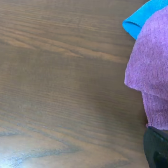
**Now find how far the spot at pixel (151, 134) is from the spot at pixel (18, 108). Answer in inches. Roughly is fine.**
The distance is about 10 inches.

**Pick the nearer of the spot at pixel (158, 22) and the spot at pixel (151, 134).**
the spot at pixel (151, 134)

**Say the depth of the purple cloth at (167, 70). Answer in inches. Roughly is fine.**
Depth: 11 inches.

